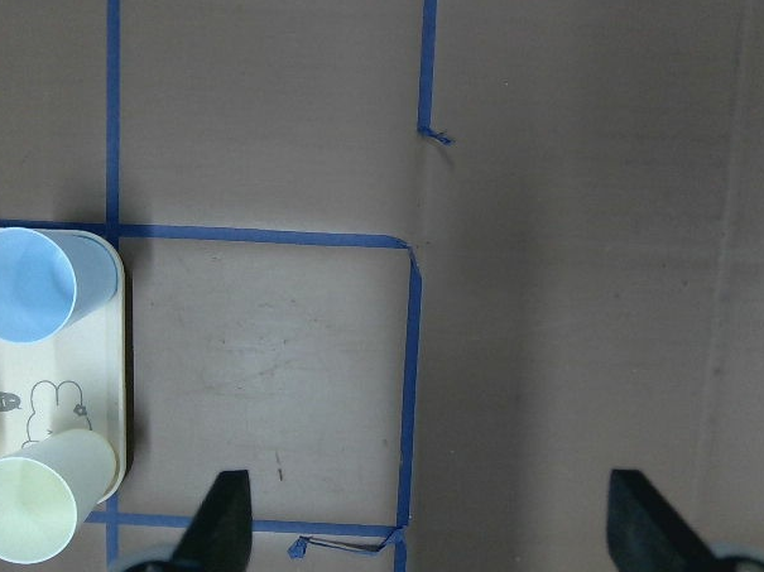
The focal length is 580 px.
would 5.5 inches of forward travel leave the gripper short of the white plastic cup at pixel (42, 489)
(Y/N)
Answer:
Y
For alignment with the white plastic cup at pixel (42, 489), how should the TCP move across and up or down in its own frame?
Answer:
left 28.6 centimetres / down 14.5 centimetres
